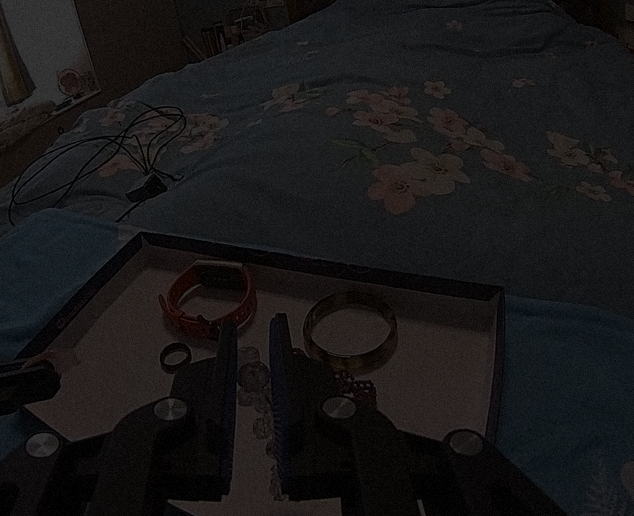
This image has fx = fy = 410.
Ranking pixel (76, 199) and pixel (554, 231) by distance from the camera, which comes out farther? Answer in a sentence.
Pixel (76, 199) is deeper.

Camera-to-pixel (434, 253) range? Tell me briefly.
Roughly 43.3 cm from the viewpoint.

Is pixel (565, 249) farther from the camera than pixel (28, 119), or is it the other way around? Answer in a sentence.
That's pixel (28, 119).

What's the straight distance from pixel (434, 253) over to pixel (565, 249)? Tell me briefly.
About 15.5 cm.

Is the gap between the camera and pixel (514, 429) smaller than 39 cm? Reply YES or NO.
YES

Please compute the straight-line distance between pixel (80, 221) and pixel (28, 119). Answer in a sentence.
They're about 192.6 cm apart.

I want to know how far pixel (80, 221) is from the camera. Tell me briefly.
Approximately 42.5 cm.

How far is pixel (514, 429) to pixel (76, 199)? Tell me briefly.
Somewhere around 79.0 cm.

